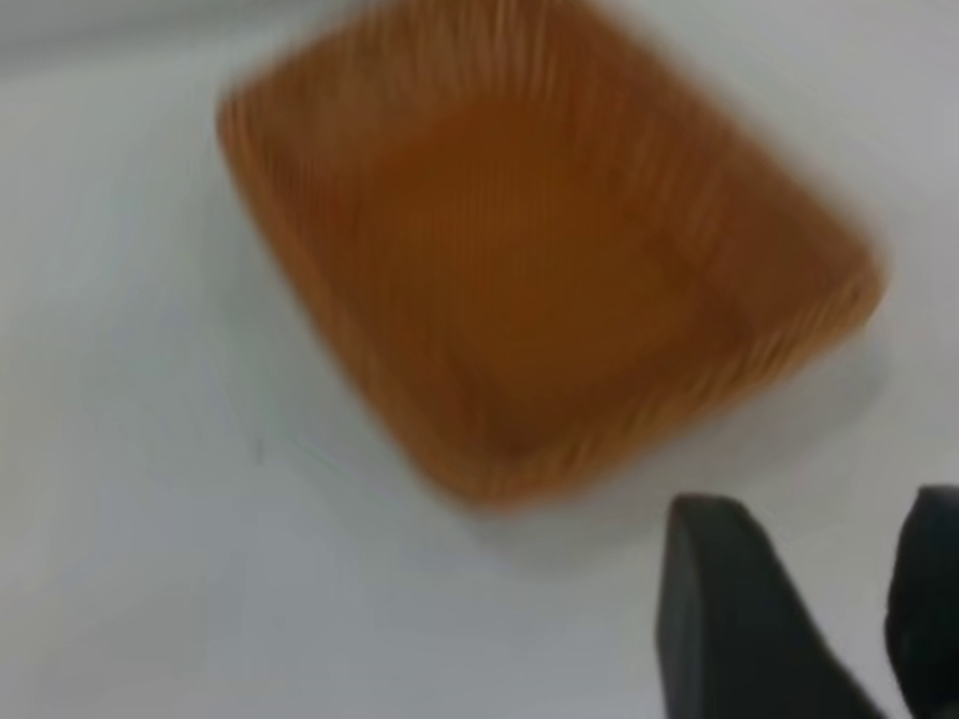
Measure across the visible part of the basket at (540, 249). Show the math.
Actual size ≈ 20.3 cm
Edges: (330, 344), (713, 106)
Size in pixels = √((713 - 330)² + (344 - 106)²) = 451 px
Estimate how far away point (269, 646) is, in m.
0.474
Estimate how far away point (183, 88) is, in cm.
70.5
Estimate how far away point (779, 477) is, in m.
0.451
